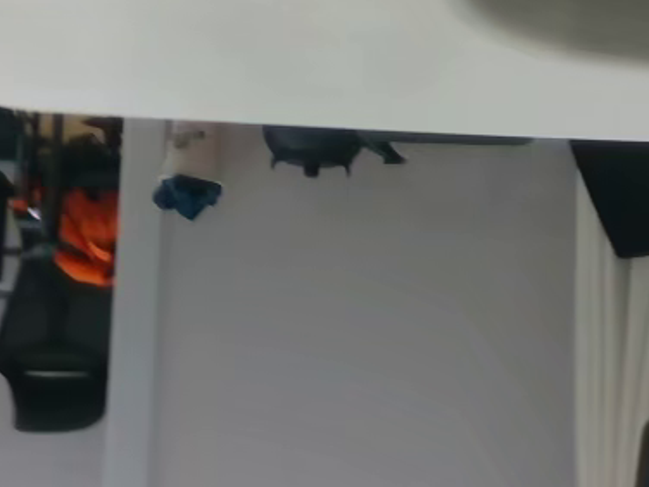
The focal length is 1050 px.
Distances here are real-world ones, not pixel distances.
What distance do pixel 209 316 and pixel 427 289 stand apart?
31.3cm

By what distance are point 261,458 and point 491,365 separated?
1.123 feet

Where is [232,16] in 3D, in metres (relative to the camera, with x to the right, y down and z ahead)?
(-0.040, -0.098, 0.458)

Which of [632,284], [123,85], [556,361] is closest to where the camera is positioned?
[123,85]

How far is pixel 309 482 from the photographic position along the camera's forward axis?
4.750 ft

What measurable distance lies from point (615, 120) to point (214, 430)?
3.365 ft

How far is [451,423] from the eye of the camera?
1429 mm

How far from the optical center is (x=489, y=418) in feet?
4.66

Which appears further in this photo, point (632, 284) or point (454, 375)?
point (454, 375)

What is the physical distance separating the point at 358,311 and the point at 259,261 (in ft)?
0.53

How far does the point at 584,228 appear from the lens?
1364mm

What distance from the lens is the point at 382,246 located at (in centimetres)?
149.3

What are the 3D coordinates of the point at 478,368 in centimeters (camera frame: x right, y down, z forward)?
(21.1, 17.1, 143.6)

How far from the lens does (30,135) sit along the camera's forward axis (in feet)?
7.16

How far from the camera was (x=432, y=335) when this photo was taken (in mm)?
1457

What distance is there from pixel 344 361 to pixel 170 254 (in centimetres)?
29.9

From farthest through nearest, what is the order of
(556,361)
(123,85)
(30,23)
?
(556,361), (123,85), (30,23)

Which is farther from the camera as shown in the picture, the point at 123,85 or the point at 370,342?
the point at 370,342

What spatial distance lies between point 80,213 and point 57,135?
16.4 cm

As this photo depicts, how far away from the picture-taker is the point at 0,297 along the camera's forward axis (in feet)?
7.36

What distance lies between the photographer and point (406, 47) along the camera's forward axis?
0.48 m

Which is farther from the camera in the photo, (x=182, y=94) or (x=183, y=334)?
(x=183, y=334)

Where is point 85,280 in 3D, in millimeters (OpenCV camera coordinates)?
(-476, 74, 2130)
